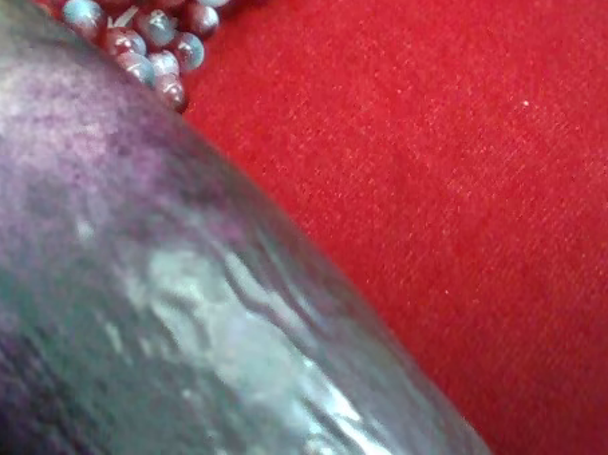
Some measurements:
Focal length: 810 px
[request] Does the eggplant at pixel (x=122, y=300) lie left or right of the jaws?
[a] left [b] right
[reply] [a]
